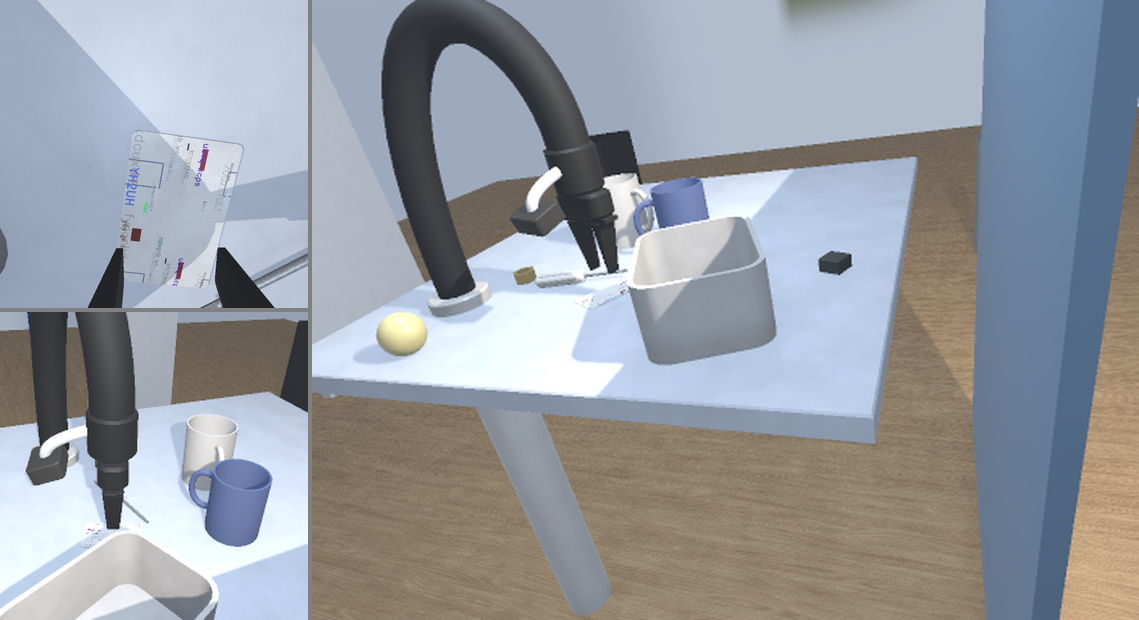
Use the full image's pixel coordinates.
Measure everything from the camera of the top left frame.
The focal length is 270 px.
Input: What is the distance between the camera and the card at (175, 207)? I need it in centimeters.
Output: 14.0 centimetres.
Input: Quick one: depth of the surface at (260, 58)? I need it in centimeters.
Output: 12.2 centimetres.
Input: Is the distance from the camera to the surface at (296, 61) smaller than the distance from the camera to the surface at (26, 276)?
Output: Yes.
Input: Please report the distance between the lens and the surface at (82, 37). I need it in centimeters.
Output: 11.5 centimetres.
Input: Estimate the true distance between the surface at (26, 276) and the card at (175, 207). I need it in centimeters.
Output: 9.1 centimetres.
Input: Please report the distance between the lens and the surface at (87, 128). I need it in centimeters.
Output: 12.7 centimetres.
